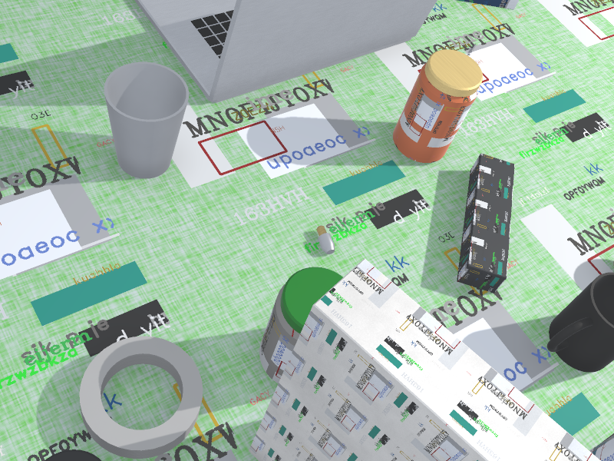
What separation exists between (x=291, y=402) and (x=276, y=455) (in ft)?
0.35

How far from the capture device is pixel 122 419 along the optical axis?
684 mm

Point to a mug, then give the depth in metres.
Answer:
(586,327), 0.777 metres

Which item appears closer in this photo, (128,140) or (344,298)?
(344,298)

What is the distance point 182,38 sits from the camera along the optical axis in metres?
0.98

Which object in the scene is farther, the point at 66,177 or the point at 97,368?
the point at 66,177

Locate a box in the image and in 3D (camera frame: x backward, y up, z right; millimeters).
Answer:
(486, 224), at (-871, 7, 218)

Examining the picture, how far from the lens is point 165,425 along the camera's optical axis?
66.5cm

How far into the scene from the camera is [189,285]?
781 millimetres

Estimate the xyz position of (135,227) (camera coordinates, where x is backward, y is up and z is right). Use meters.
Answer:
(-0.809, 0.004, -0.193)

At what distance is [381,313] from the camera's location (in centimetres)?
46.5

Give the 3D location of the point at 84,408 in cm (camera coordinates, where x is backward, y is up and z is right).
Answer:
(-65.8, -16.3, -20.4)

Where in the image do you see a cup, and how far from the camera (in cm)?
(147, 101), 83.9 cm

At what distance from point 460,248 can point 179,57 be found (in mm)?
448

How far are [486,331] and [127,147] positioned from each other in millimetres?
458

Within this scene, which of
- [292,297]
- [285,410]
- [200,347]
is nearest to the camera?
[285,410]

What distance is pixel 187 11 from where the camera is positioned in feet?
3.34

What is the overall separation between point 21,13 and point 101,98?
0.18 metres

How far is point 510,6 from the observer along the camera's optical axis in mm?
1202

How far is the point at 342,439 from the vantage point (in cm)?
53.8
